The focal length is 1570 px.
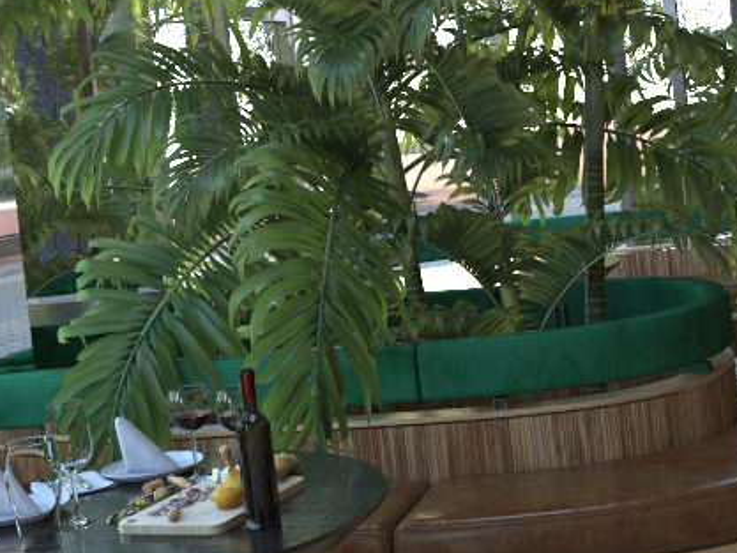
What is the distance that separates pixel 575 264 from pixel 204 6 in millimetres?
1728

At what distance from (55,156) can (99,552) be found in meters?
2.07

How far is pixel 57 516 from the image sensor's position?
3.06 m

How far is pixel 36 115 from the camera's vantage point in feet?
16.6

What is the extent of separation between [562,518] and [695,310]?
0.90 m

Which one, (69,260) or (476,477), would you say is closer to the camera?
(476,477)

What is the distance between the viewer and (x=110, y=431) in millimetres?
4569

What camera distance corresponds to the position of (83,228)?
533cm

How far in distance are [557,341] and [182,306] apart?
1128mm

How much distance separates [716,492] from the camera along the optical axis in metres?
4.02

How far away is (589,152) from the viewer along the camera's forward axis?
16.8 feet

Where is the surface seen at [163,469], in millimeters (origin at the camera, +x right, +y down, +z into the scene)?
(-460, 429, 3624)

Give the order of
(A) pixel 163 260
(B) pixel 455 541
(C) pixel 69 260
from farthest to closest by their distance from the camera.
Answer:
(C) pixel 69 260
(A) pixel 163 260
(B) pixel 455 541

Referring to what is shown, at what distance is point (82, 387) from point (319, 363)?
29.6 inches

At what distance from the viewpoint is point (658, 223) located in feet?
15.1

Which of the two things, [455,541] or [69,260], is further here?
[69,260]

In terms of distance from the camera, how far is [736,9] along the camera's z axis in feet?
27.3

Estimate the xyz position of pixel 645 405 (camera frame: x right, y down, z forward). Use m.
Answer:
(0.79, 0.36, 4.48)

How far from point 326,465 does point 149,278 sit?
1418 millimetres

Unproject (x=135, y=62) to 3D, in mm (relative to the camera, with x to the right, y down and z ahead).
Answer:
(-743, -680, 4973)

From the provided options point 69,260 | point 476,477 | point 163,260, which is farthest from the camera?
point 69,260

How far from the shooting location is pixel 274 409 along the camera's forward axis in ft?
13.8
